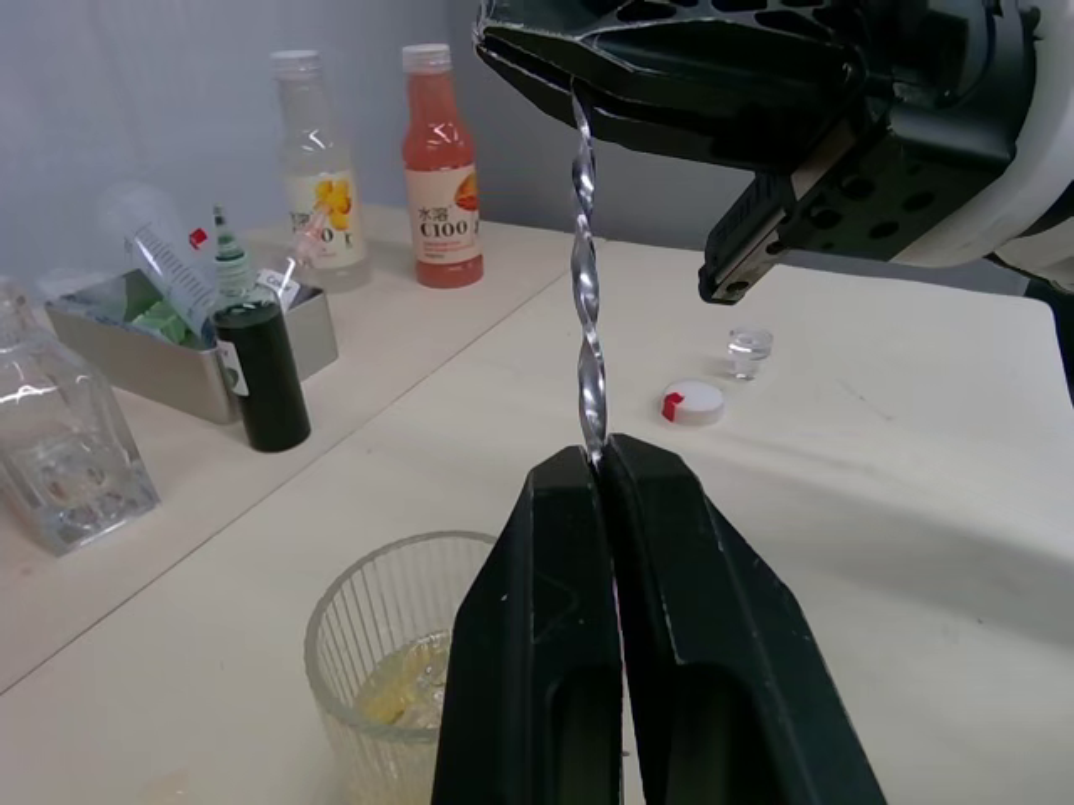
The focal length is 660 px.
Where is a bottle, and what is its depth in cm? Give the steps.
Position in the image: (438, 146)
Opposite edges: (428, 46), (451, 288)
Span in pixels = √((451 - 428)² + (288 - 46)²) = 243 px
Actual span ≈ 19.8 cm
Depth = focal length · actual span / span in pixels = 660 · 19.8 / 243 = 53.8 cm
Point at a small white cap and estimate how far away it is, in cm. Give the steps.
Position in the image: (423, 59)
Opposite edges: (403, 58), (450, 58)
Span in pixels = 450 - 403 = 47 px
Actual span ≈ 3.8 cm
Depth = focal length · actual span / span in pixels = 660 · 3.8 / 47 = 53.4 cm
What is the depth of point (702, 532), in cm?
6.8
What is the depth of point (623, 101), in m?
0.121
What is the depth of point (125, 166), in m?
0.649
